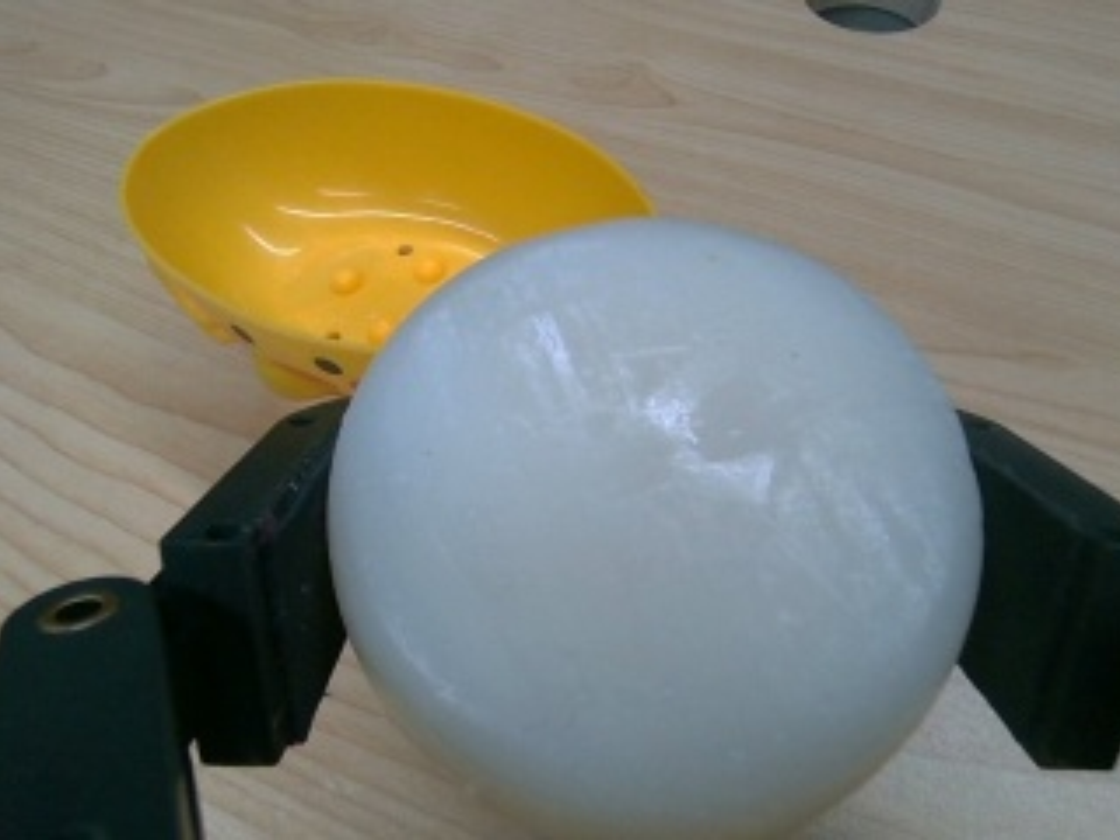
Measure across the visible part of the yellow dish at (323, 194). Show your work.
Actual size ~ 8.3 cm
Edges: (181, 303), (506, 109)
Size in the image = sqrt((506 - 181)**2 + (303 - 109)**2) = 378 px
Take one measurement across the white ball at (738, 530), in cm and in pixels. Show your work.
Actual size ~ 6.5 cm
Edges: (330, 530), (978, 530)
Size in the image = 978 - 330 = 648 px
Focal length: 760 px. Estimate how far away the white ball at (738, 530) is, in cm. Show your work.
Depth = focal length * actual size / size in the image = 760 * 6.5 / 648 = 7.6 cm
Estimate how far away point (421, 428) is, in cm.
7.5
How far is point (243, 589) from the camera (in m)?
0.068
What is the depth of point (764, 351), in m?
0.076
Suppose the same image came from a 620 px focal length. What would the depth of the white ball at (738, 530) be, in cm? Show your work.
Depth = focal length * actual size / size in the image = 620 * 6.5 / 648 = 6.2 cm
